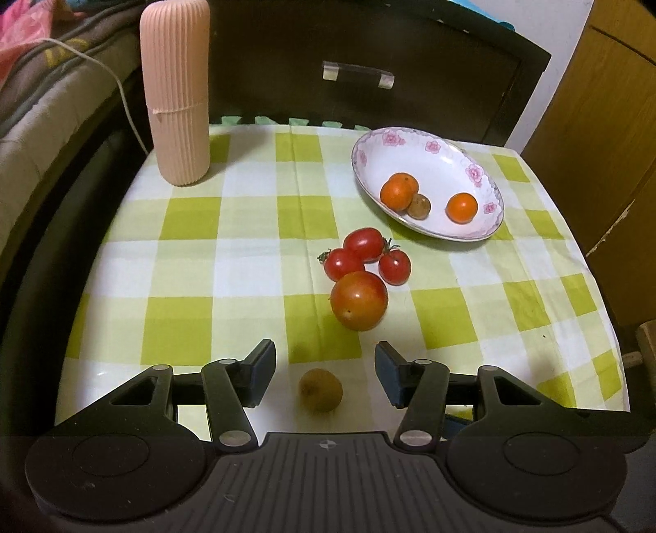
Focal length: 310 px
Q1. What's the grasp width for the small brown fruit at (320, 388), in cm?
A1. Just about 2.8 cm.

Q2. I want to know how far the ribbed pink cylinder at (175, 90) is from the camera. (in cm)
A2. The depth is 18.5 cm.

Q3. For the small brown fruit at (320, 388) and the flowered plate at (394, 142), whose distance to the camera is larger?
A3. The flowered plate, I'd say.

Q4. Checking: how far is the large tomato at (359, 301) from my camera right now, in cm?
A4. It's about 20.6 cm away.

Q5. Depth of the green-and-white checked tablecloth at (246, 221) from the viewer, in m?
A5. I'd say 0.266 m.

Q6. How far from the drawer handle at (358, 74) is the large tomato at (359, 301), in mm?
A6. approx 276 mm

